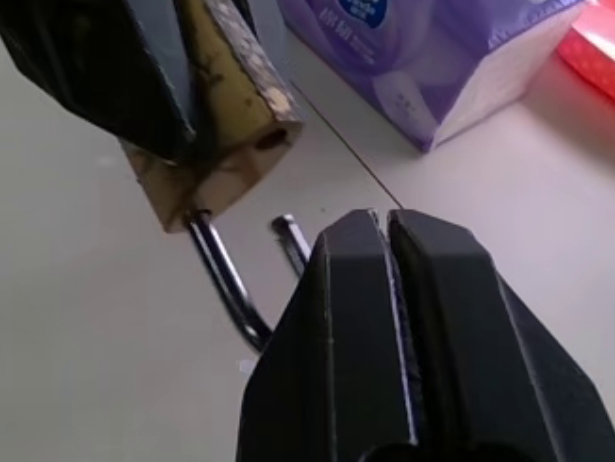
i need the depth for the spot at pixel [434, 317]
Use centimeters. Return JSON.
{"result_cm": 7.1}
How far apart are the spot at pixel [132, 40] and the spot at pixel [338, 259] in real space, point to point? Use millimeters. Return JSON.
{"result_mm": 37}
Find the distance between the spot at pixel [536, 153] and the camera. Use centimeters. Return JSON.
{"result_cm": 39.5}
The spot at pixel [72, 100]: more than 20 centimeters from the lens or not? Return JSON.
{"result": false}
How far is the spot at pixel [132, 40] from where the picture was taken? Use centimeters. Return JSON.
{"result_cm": 9.0}
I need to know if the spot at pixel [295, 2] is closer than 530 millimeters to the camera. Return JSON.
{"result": true}
